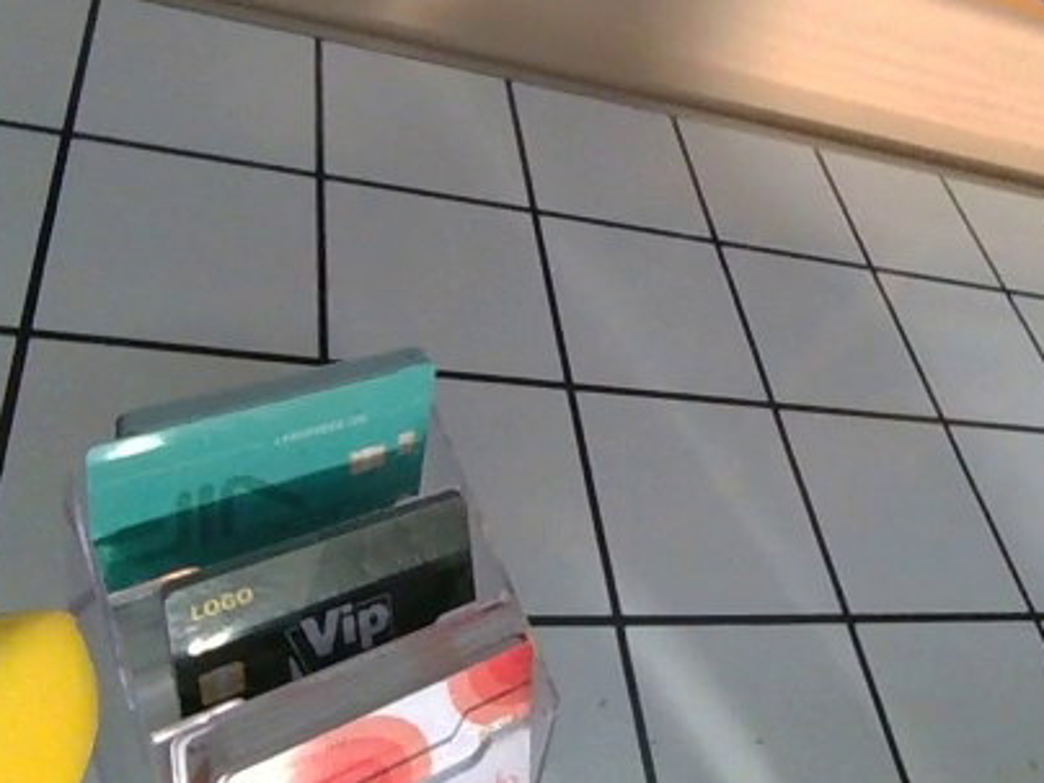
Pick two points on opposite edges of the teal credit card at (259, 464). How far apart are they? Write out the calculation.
Physical size ≈ 9.3 cm
Edge pixels: (89, 510), (428, 419)
Size in pixels = √((428 − 89)² + (510 − 419)²) = 351 px
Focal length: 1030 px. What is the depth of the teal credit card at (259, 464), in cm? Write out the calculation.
Depth = focal length × physical size / size in pixels = 1030 × 9.3 / 351 = 27.3 cm
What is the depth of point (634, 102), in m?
0.601
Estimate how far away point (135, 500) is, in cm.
25.0
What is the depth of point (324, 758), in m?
0.240
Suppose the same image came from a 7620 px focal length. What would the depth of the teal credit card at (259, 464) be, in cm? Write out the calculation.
Depth = focal length × physical size / size in pixels = 7620 × 9.3 / 351 = 201.9 cm
